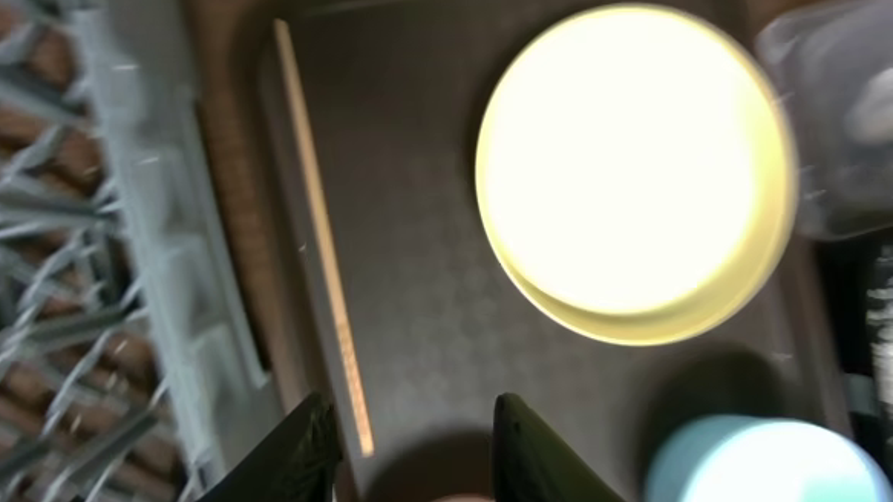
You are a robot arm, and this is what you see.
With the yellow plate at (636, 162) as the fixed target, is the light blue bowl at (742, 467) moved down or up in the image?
up
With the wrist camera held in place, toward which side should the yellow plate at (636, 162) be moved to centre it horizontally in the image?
left
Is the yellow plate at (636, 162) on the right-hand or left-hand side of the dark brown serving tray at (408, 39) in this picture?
right
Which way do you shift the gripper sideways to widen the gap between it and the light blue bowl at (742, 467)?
left
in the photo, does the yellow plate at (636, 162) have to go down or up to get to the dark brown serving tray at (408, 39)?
up
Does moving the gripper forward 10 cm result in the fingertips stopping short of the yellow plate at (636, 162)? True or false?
true
